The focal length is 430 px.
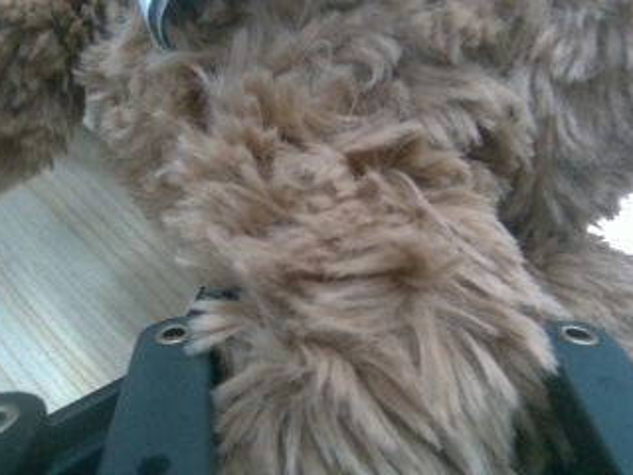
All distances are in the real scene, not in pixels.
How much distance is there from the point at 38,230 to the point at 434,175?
157 mm

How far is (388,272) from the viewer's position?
0.070 metres

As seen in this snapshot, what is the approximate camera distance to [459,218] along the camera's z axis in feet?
0.239

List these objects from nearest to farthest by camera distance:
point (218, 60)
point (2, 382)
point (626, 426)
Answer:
point (626, 426) → point (218, 60) → point (2, 382)

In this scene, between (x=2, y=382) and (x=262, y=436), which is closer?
(x=262, y=436)

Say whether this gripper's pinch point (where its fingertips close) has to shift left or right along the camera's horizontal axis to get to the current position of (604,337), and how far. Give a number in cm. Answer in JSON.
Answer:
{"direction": "right", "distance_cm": 4.1}

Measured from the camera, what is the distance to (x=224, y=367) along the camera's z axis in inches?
2.76

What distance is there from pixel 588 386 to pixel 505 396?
1.2cm

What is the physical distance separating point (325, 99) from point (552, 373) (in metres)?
0.058

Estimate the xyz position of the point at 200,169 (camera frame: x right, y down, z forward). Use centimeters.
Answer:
(-2.1, -1.3, 8.0)

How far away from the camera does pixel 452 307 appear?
6.8cm

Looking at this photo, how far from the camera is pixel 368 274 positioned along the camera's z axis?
0.231 ft

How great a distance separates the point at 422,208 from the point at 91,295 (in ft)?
0.401

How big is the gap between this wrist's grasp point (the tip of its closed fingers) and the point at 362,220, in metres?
0.041

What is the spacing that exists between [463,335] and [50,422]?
62mm

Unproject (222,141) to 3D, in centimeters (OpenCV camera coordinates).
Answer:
(-1.8, -1.8, 8.0)

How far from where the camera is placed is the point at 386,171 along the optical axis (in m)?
0.076

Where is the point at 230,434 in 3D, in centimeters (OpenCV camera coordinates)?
(-1.3, 2.9, 6.2)

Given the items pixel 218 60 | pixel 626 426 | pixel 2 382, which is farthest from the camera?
pixel 2 382

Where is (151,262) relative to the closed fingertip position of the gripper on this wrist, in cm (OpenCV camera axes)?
(-6.8, 0.3, 4.4)

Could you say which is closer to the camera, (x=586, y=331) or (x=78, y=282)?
(x=586, y=331)

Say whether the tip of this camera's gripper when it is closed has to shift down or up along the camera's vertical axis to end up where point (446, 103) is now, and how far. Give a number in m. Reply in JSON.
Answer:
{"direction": "up", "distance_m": 0.030}

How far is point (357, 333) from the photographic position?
66 mm

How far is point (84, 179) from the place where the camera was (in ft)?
0.607

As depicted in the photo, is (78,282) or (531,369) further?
(78,282)

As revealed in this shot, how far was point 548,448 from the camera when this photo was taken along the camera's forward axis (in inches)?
2.62
